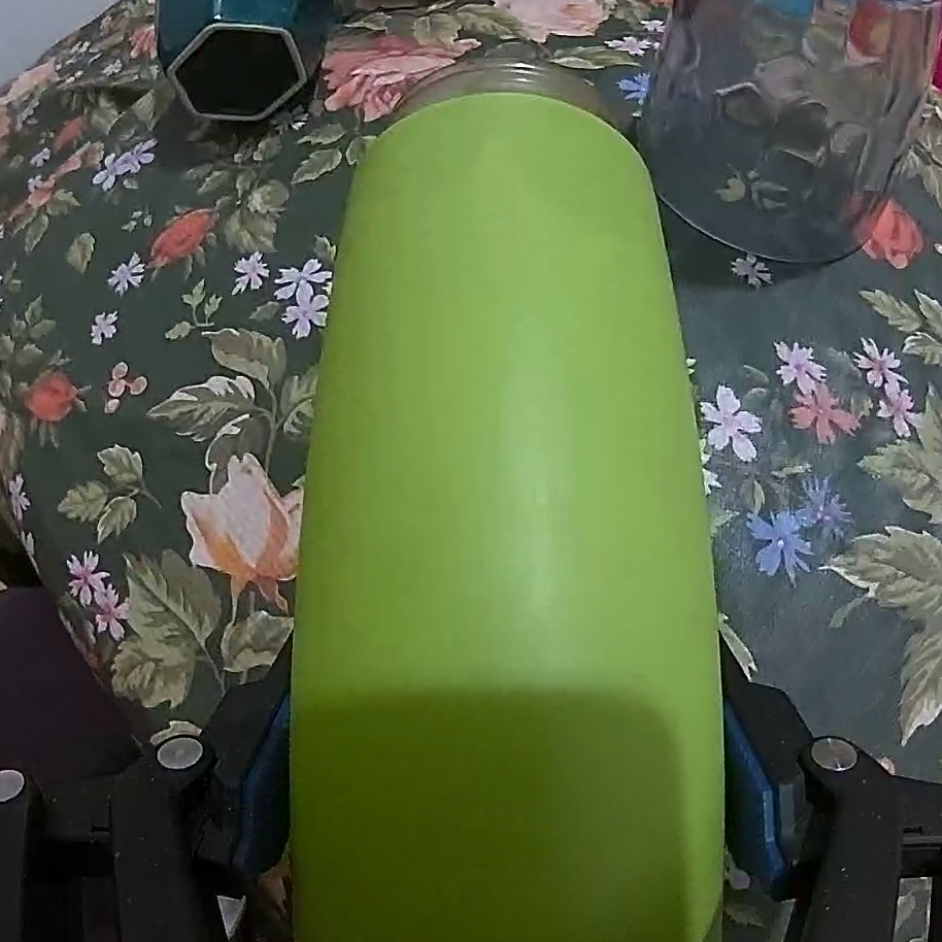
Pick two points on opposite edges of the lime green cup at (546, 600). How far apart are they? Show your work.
Actual size ≈ 5.6 cm
Opposite edges: (297, 600), (714, 600)
Apparent size = 714 - 297 = 417 px
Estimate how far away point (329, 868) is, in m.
0.07
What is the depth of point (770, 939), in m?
0.10
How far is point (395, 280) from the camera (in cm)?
8.7
